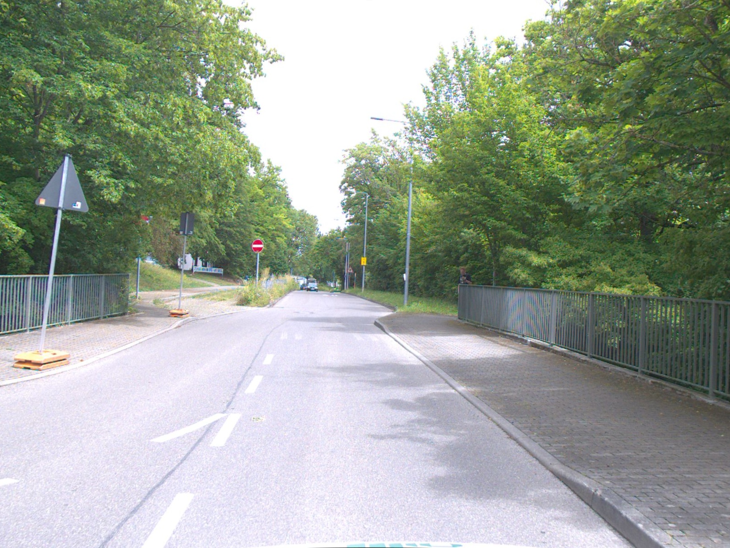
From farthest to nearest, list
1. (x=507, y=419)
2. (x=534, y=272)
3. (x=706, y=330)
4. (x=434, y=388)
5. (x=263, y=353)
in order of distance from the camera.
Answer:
(x=534, y=272), (x=263, y=353), (x=434, y=388), (x=706, y=330), (x=507, y=419)

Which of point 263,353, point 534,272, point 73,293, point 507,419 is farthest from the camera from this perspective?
point 534,272

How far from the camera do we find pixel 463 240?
32.0 m

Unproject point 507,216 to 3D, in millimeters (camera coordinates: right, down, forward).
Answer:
(3878, -1497, 20062)

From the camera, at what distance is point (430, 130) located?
24.3 meters

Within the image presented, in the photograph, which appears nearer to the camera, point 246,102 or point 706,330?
point 706,330

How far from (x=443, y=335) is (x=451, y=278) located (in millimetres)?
16309

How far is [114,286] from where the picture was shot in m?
19.6

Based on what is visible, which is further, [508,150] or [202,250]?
[202,250]

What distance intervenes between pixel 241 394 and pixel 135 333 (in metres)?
8.33

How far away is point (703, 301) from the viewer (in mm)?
9274

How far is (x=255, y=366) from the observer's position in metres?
12.3

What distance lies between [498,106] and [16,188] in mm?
11869

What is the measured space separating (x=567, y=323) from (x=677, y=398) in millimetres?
5018

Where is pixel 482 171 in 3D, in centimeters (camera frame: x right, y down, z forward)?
(325, -271, 2037)

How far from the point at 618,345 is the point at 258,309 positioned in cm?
1936

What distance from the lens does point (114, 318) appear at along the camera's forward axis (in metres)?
19.5

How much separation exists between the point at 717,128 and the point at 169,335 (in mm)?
12873

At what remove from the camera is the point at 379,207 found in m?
63.1

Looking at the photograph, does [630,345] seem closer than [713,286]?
No

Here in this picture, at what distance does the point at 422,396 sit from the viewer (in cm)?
938

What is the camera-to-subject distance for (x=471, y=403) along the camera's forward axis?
29.5 feet

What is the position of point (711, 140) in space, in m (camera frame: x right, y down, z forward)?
(3.58, -1.31, 7.58)
